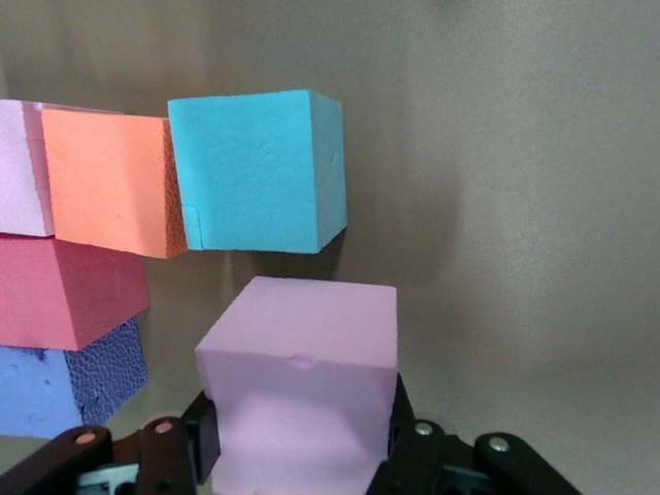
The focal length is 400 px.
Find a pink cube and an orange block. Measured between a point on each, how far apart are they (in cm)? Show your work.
Pink cube: at (300, 397), depth ≈ 12.3 cm
Orange block: at (108, 180), depth ≈ 17.2 cm
Difference across the image ≈ 11.5 cm
Depth difference = 17.2 − 12.3 = 4.9 cm
Distance = √(difference across the image² + depth difference²) = √(11.5² + 4.9²) = 12.5 cm
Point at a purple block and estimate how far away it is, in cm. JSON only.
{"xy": [63, 387], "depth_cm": 21.1}
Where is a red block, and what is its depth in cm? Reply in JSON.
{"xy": [67, 295], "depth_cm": 19.4}
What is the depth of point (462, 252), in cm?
20.2
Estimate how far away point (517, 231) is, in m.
0.193
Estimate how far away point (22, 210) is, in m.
0.182
